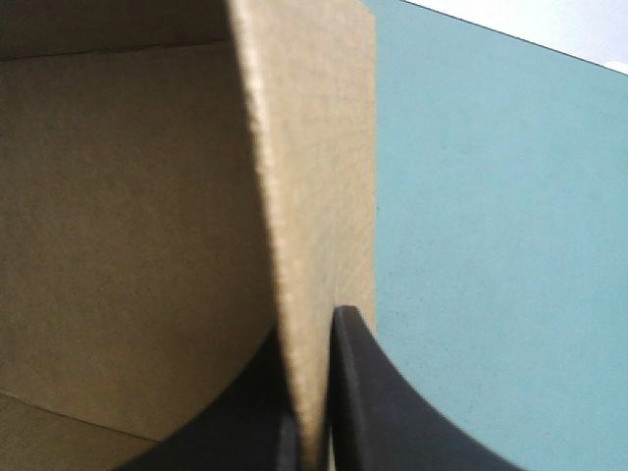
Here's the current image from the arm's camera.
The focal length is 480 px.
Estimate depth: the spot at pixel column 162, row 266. 7.4 inches
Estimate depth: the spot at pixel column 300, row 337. 3.1 inches
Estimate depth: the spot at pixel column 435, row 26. 18.7 inches
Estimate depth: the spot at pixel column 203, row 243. 7.1 inches
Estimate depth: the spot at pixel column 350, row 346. 3.8 inches
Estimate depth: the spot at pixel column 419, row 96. 17.8 inches
